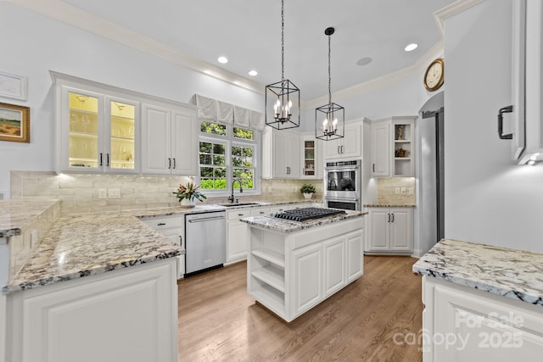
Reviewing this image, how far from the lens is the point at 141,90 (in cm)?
312

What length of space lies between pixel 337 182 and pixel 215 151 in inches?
97.5

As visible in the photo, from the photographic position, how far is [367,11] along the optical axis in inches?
102

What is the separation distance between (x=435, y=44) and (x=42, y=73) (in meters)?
5.14

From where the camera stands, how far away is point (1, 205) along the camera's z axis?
1.49 meters

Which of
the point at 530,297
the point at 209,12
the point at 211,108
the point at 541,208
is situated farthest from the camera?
the point at 211,108

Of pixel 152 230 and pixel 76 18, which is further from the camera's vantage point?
pixel 76 18

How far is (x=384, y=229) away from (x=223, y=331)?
3.24 m

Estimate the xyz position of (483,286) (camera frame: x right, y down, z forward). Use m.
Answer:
(0.79, 0.39, 0.81)

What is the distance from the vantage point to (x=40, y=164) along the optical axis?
241cm

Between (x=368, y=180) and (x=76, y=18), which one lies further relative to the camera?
(x=368, y=180)

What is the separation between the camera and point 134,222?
6.66ft

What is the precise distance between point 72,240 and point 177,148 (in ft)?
6.55

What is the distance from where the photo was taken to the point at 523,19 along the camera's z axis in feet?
2.68

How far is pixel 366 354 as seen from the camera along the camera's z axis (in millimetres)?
1662

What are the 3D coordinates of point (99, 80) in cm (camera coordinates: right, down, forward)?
(-221, -130, 280)

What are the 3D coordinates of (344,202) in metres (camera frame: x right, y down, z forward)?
(1.44, 0.41, 4.26)

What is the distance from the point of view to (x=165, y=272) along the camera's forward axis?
1.17 meters

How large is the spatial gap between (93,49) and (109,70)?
0.27 m

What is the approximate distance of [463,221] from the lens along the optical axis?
1.36m

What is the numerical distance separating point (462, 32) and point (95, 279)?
2.43m

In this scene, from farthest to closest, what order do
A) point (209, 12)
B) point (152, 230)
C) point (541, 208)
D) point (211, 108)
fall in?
point (211, 108)
point (209, 12)
point (152, 230)
point (541, 208)

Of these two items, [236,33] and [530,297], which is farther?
[236,33]
